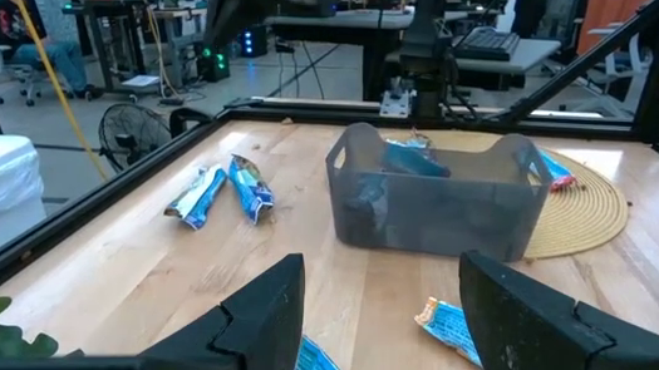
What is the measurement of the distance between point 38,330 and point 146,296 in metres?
0.08

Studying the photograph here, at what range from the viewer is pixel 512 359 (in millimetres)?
77

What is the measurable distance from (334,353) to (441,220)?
0.476ft

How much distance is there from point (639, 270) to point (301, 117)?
56.6 centimetres

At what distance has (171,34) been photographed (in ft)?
13.81

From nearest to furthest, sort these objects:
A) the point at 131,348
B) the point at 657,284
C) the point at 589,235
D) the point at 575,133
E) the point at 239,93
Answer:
1. the point at 131,348
2. the point at 657,284
3. the point at 589,235
4. the point at 575,133
5. the point at 239,93

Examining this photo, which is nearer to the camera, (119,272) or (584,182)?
(119,272)

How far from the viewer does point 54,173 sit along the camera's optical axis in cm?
274.5

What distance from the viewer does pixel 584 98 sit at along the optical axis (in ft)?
11.56

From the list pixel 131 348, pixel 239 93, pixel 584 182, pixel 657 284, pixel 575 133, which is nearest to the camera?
pixel 131 348

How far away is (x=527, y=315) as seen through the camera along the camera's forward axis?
0.07m

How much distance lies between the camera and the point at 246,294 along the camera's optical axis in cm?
8.0

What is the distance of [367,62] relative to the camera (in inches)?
47.19

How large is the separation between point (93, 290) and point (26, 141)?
1356 millimetres

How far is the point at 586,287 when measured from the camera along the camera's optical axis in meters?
0.34

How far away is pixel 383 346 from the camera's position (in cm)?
28.9

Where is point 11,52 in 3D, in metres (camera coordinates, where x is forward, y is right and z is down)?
(4.088, -3.138, -1.315)

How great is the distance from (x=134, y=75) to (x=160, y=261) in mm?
4361

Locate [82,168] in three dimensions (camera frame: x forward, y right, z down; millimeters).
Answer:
(2798, -1684, -111)

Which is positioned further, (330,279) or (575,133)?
(575,133)

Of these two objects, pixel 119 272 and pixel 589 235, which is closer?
pixel 119 272

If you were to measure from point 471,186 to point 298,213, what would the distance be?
0.666 feet

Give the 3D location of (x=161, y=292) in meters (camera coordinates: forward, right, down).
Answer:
(0.343, -0.142, 0.091)
